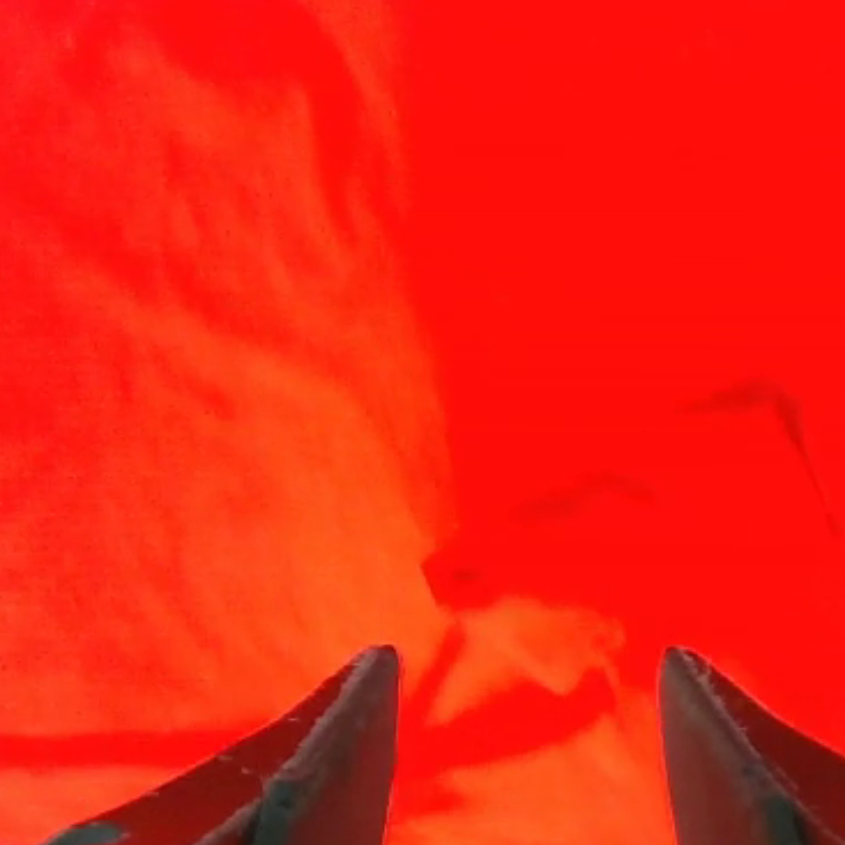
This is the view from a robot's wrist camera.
range to the red cloth at (544,337) from gripper tips: 125 mm.
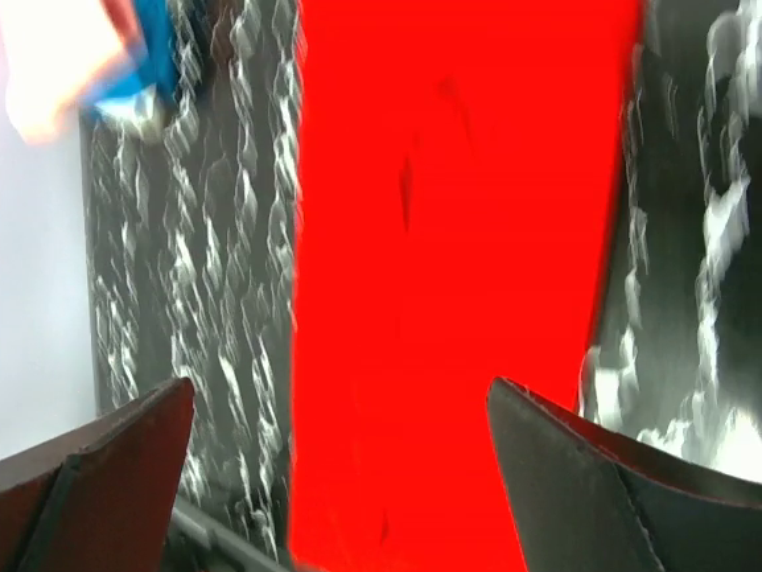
range to the red cloth at (458,165) from gripper tips: 235 mm.
